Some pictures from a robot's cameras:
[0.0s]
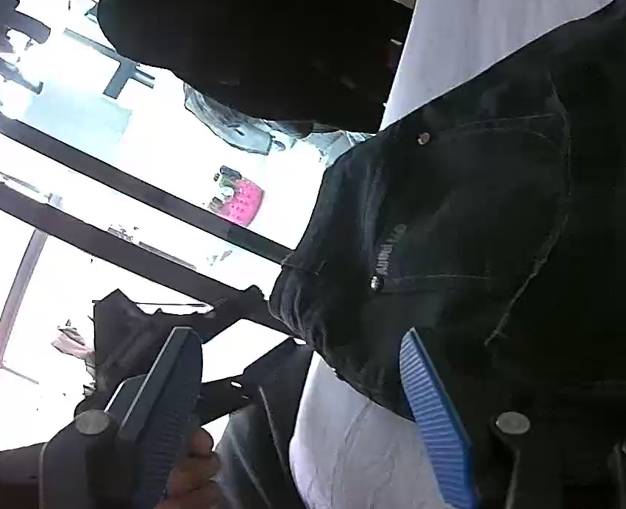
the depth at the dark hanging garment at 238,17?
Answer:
about 96.6 centimeters
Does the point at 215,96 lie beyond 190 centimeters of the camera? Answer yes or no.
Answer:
no
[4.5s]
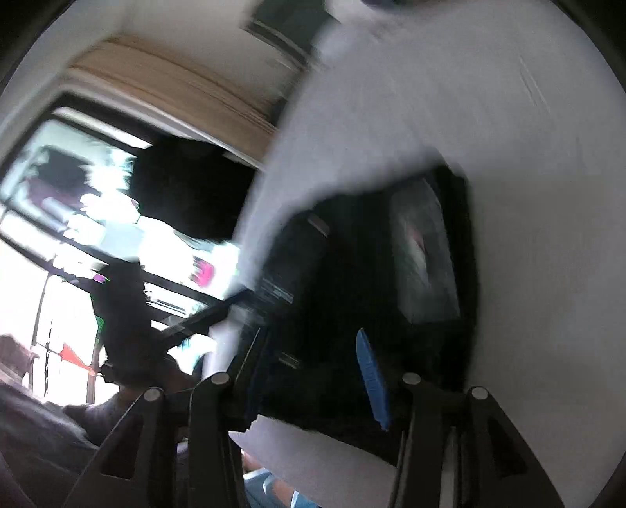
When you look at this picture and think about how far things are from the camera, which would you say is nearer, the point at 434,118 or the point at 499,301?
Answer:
the point at 499,301
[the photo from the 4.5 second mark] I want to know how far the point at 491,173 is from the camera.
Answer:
about 14.7 centimeters
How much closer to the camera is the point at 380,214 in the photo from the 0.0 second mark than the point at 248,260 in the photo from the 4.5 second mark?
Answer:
17.2 centimeters
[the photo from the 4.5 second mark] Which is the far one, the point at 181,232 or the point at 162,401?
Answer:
the point at 181,232
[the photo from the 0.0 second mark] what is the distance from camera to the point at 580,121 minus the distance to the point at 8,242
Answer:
about -199.3 centimeters
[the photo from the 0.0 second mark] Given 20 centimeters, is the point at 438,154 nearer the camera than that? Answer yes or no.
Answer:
no
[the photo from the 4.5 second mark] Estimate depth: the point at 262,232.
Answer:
about 49.6 centimeters
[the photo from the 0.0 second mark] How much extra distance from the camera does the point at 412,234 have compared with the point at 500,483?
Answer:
about 21.5 centimeters
